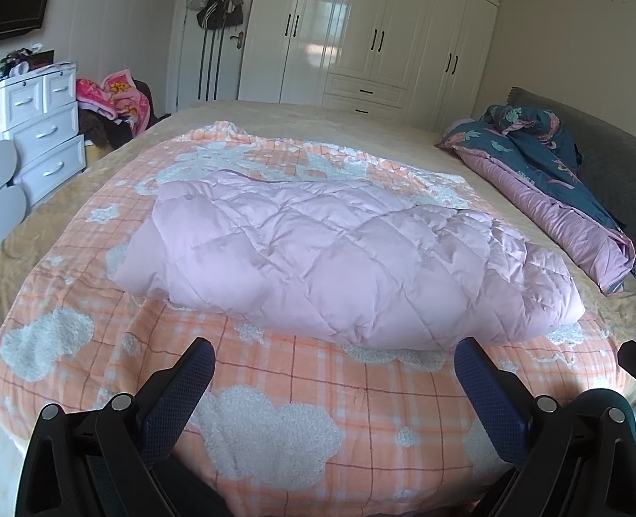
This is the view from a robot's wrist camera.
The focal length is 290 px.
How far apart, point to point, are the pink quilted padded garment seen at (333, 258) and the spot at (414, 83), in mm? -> 2906 mm
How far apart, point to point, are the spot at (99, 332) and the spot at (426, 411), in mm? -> 351 mm
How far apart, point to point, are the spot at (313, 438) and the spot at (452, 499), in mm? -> 170 mm
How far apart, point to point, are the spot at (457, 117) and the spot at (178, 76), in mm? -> 3157 mm
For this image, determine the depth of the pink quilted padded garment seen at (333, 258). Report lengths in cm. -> 25.7 cm
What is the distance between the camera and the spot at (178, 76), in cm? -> 263.9 cm
